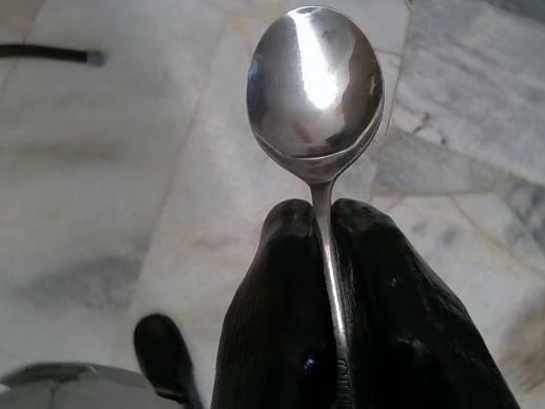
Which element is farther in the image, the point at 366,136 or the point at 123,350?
the point at 123,350

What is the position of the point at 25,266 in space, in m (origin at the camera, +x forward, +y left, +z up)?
(0.685, 0.393, -0.098)

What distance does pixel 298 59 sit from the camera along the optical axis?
4.14 inches

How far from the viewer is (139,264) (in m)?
0.68

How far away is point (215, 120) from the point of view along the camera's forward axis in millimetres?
720

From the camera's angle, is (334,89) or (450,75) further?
(450,75)

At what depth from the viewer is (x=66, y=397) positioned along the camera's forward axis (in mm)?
307

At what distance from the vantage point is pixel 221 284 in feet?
2.22

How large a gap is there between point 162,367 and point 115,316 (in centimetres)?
11.2

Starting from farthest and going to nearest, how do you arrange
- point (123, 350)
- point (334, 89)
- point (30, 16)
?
point (30, 16) → point (123, 350) → point (334, 89)

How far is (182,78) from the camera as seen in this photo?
73.8 centimetres

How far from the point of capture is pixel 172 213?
0.69 m

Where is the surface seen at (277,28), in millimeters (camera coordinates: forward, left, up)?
(109, -1, 46)

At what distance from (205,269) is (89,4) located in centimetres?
56.5

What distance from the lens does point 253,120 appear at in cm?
11.3

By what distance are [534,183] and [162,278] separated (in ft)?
2.11

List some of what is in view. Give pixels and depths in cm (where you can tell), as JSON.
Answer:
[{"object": "marble floor", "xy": [66, 169]}, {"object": "steel spoon", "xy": [315, 94], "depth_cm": 10.4}]

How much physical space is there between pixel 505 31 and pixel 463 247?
42.8cm
